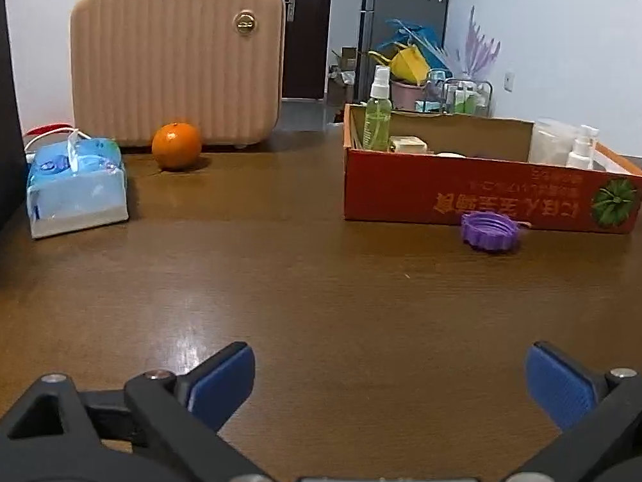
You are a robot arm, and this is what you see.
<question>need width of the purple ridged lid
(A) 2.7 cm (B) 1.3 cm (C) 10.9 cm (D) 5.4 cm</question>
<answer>D</answer>
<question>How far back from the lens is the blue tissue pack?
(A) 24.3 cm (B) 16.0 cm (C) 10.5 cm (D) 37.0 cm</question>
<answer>D</answer>
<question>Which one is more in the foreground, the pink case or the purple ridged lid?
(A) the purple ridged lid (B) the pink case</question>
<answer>A</answer>
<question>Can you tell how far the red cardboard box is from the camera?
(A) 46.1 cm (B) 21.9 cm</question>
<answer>A</answer>
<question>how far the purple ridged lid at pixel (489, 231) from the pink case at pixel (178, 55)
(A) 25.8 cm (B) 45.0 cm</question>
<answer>B</answer>
